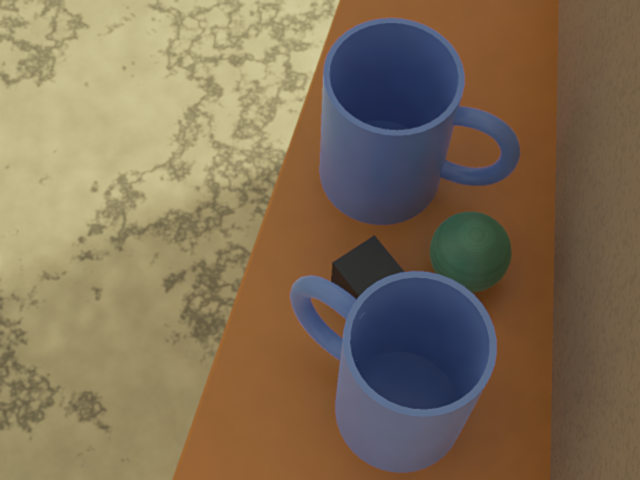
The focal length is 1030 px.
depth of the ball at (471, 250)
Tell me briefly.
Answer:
520 mm from the camera.
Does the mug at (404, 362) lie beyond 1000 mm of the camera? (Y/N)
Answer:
N.
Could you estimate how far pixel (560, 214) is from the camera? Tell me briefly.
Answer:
Roughly 560 mm from the viewpoint.
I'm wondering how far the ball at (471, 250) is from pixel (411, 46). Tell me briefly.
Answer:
roughly 109 mm
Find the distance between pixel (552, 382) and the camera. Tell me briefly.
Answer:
Estimated at 532 mm.
